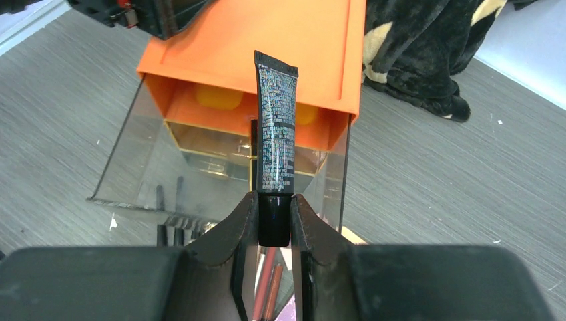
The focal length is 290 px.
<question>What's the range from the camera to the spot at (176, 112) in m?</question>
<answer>0.270</answer>
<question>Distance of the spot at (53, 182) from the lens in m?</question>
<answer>0.380</answer>
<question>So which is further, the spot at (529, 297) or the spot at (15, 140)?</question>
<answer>spot at (15, 140)</answer>
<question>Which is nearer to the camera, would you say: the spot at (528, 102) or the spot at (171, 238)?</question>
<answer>spot at (171, 238)</answer>
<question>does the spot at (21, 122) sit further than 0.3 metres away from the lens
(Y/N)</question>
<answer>Y</answer>
